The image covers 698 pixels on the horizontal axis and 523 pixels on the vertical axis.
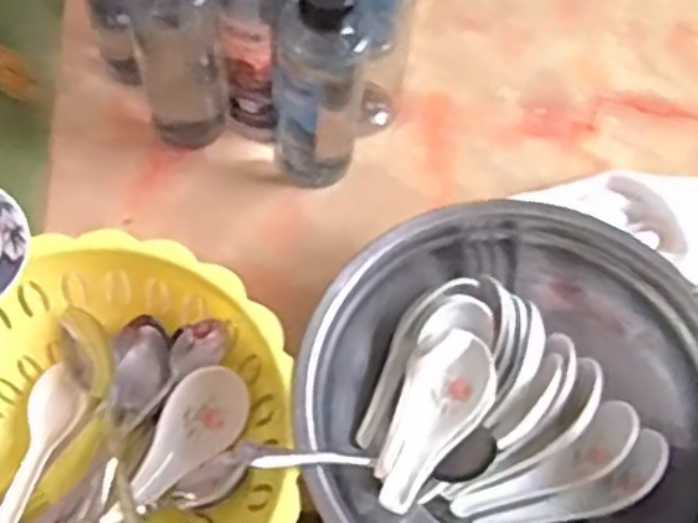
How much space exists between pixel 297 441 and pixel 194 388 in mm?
87

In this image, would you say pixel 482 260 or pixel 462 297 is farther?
pixel 482 260

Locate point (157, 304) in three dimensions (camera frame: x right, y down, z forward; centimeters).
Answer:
(-12.1, 2.7, 58.1)

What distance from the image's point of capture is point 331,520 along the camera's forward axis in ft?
1.655

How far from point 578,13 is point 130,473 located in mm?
482

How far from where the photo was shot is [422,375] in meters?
0.542

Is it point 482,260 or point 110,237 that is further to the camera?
point 482,260

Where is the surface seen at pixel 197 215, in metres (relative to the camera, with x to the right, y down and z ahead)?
(-0.106, -0.032, 0.645)

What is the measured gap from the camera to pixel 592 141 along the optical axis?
0.682 m

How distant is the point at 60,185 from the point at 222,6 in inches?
7.14

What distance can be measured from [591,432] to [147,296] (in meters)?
0.292

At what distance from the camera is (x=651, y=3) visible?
0.746 m

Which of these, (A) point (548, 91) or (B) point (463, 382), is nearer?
(B) point (463, 382)

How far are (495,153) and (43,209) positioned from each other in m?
0.326

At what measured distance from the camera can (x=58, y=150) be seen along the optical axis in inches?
25.92

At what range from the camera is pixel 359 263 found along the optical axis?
0.556 m

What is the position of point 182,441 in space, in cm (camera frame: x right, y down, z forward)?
(-10.2, 11.0, 56.0)

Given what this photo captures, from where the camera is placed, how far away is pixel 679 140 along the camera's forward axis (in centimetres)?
68.7

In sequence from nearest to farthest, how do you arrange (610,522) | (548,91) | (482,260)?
(610,522) → (482,260) → (548,91)

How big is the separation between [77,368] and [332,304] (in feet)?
0.553

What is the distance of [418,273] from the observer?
0.600 meters

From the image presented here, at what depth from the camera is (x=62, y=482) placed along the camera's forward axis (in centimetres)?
54.7

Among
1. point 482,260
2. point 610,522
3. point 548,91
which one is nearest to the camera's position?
point 610,522
